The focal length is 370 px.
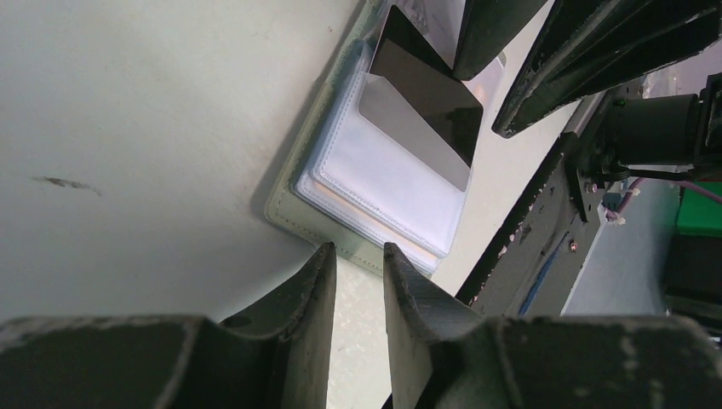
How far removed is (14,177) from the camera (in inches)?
3.58

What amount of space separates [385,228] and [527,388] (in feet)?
0.435

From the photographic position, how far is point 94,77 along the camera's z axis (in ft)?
0.326

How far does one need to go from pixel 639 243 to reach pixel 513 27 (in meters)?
0.470

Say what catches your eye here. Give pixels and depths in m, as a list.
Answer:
- black credit card (423, 89): 0.171 m

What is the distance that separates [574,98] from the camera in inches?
6.07

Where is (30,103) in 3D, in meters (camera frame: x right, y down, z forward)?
(-0.084, -0.026, 0.092)

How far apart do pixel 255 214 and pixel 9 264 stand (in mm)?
66

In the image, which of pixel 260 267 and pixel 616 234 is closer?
pixel 260 267

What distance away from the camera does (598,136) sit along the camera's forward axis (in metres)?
0.332

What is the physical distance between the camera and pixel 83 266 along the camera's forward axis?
0.102 meters

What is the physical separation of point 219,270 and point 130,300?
0.027m

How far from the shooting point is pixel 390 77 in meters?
0.157

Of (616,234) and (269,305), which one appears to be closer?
(269,305)

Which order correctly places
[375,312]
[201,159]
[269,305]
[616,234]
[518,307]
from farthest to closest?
[616,234], [518,307], [375,312], [201,159], [269,305]

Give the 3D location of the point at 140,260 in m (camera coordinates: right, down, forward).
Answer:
(-0.068, 0.017, 0.111)

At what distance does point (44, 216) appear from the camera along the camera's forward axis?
0.095 m

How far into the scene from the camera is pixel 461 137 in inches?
7.53
